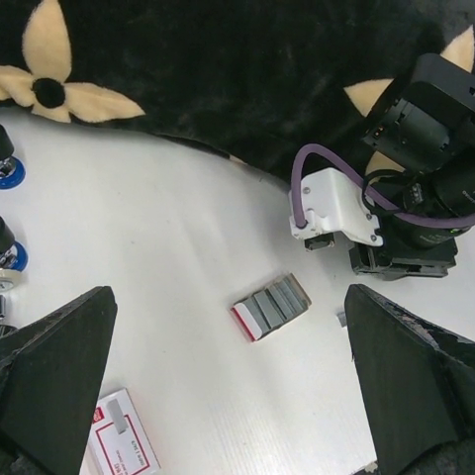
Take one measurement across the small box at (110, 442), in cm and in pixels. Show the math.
Real size: about 4.0 cm
Opposite edges: (92, 451), (142, 429)
Size in the image = sqrt((142 - 92)^2 + (451 - 429)^2) = 55 px
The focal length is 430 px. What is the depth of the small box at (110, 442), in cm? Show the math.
Distance from the camera = focal length * real size / size in the image = 430 * 4.0 / 55 = 31.3 cm
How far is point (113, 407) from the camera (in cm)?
33.7
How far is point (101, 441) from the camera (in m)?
0.325
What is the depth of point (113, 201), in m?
0.432
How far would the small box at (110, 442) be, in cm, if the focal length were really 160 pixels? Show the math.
Distance from the camera = focal length * real size / size in the image = 160 * 4.0 / 55 = 11.6 cm
